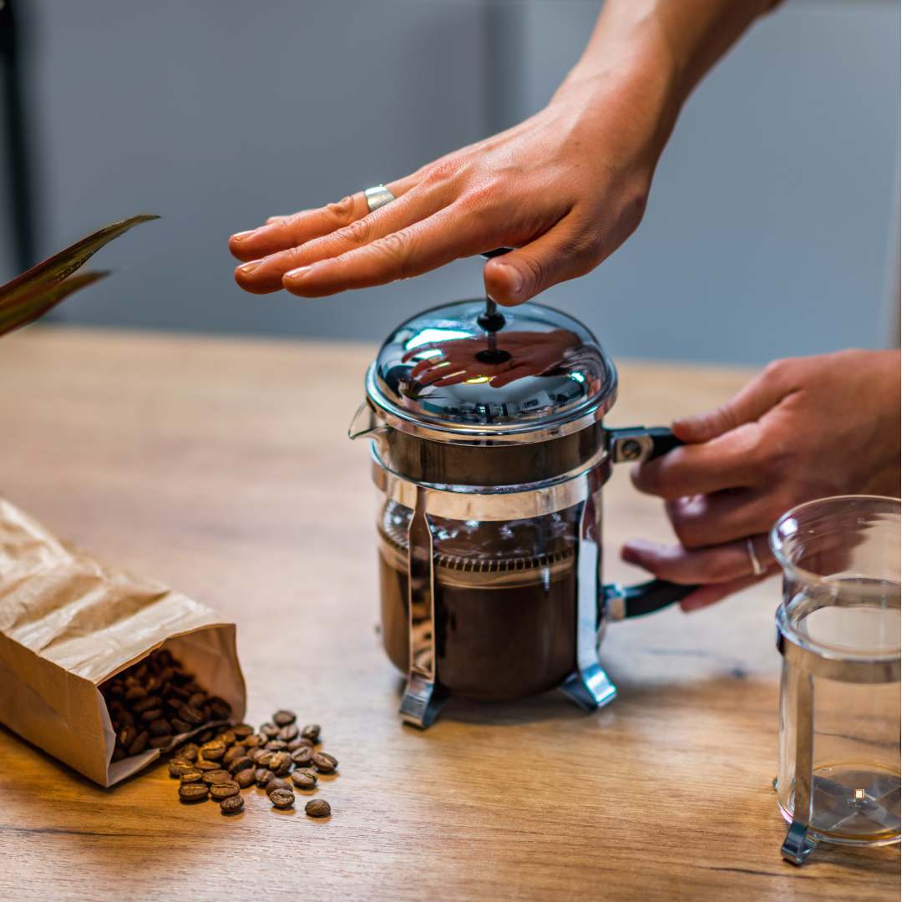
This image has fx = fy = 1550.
### How far does the metal foot of french press at 421,625 extend at its longest? Answer in a sentence.
The length of the metal foot of french press at 421,625 is about 8.9 cm.

### Say which is nearer to the lens: the domed lid at 491,375 or the french press handle at 654,588. Answer in a sentence.
Of the two, the domed lid at 491,375 and the french press handle at 654,588, the one nearest the camera is the domed lid.

### how long is the thing, the domed lid at 491,375
Answer in a sentence.
Along its longest axis, the domed lid at 491,375 measures 8.7 cm.

### how far is it the domed lid at 491,375 to the french press handle at 654,588
Answer in a sentence.
The distance of the domed lid at 491,375 from the french press handle at 654,588 is about 13.2 cm.

